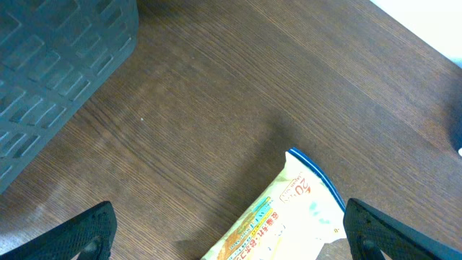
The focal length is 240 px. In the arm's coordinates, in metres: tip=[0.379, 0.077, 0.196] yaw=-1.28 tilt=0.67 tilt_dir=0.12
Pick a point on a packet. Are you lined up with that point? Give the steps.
Packet: at (289, 222)
Going straight down, the gripper lands at: (207, 189)
Offset right in the image ≈ 0.092 m
Offset up in the image ≈ -0.034 m
Image right, in the arm's axes = (cos(yaw), sin(yaw)) = (cos(-1.28), sin(-1.28)) = (0.287, -0.958)
Image up, in the arm's axes = (-sin(yaw), cos(yaw)) = (0.958, 0.287)
Move = offset right * image right + offset up * image up = 0.092 * (0.287, -0.958) + (-0.034) * (0.958, 0.287) = (-0.006, -0.098) m
New position = tip + move = (0.379, 0.077) + (-0.006, -0.098) = (0.373, -0.021) m
Distance to move = sqrt((-0.006)^2 + (-0.098)^2) = 0.098 m
Lined up (within 0.02 m)? 0.098 >= 0.02, so no
